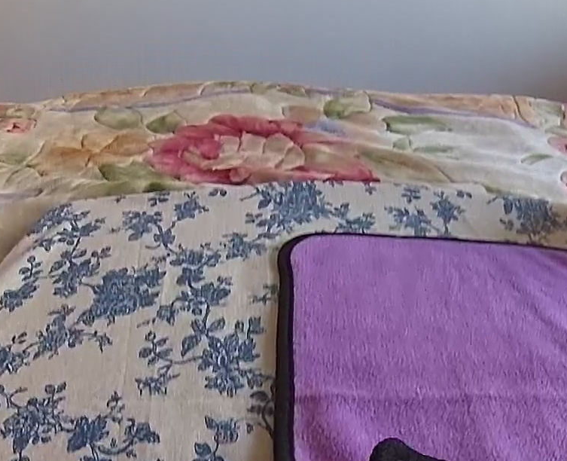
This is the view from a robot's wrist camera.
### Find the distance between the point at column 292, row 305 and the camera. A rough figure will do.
33 cm

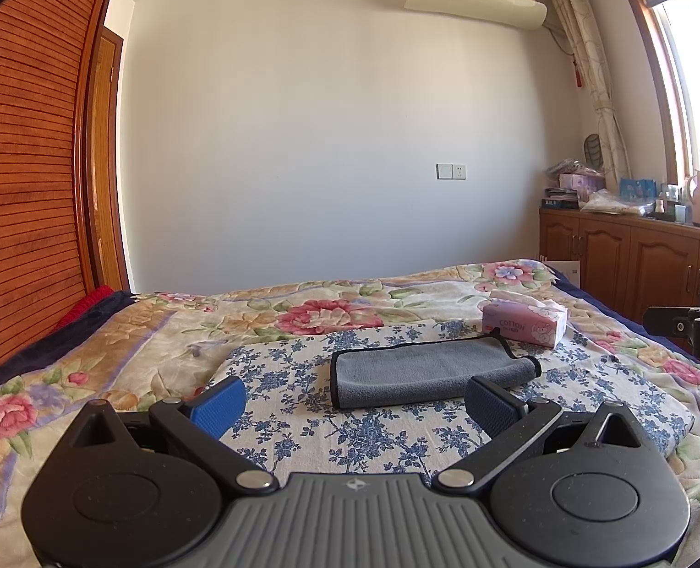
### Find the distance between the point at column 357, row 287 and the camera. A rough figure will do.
106 cm

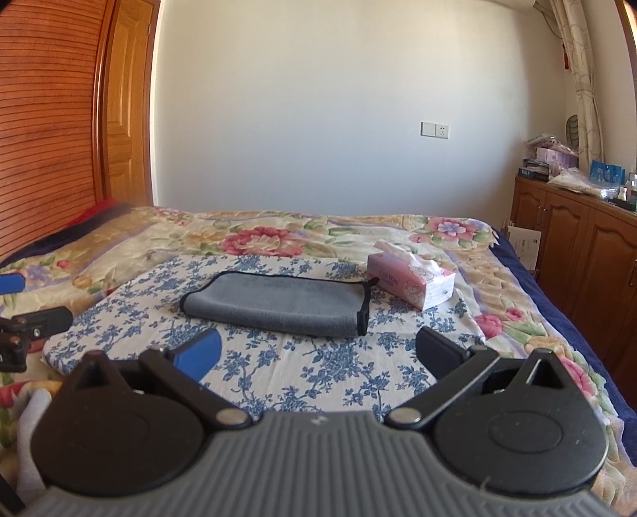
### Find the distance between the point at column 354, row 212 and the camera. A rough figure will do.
182 cm

